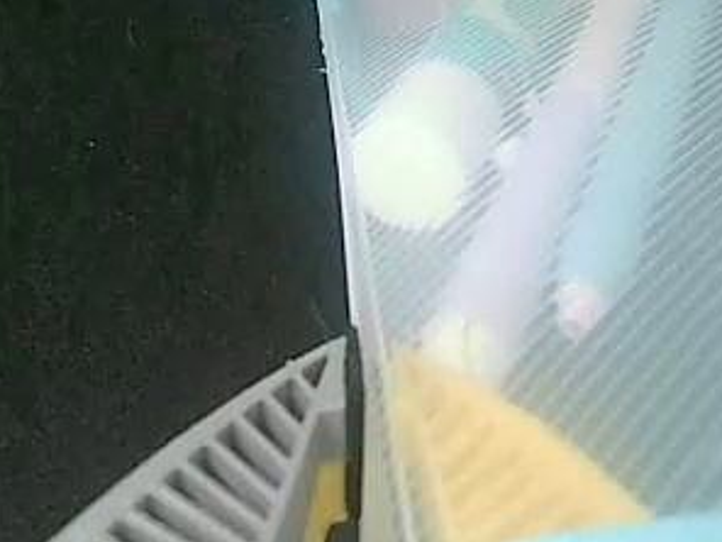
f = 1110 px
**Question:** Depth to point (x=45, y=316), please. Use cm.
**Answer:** 26.3 centimetres.

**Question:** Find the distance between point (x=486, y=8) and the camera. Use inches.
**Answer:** 9.4 inches.

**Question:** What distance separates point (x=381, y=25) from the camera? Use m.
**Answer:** 0.241 metres.

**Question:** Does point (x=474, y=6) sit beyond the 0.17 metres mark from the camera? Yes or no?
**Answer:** Yes.

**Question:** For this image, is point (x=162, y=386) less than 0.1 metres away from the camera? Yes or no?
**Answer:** No.

